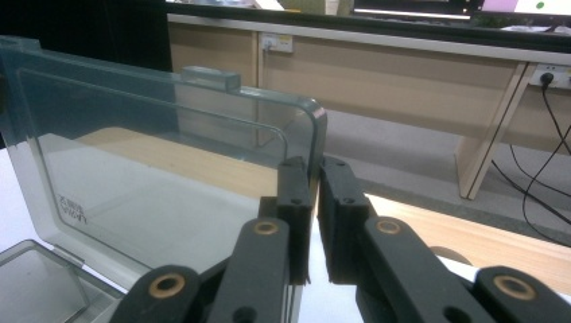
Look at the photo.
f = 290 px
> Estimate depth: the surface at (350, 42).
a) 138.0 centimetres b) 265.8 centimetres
a
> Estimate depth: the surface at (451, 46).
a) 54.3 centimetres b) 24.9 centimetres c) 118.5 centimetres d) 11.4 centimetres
c
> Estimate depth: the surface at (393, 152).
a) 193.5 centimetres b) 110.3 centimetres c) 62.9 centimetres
a
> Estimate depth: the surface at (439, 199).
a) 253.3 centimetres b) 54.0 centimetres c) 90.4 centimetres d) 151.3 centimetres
d
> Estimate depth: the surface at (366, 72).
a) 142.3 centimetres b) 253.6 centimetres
a
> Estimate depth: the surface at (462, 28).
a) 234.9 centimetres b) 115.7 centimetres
b
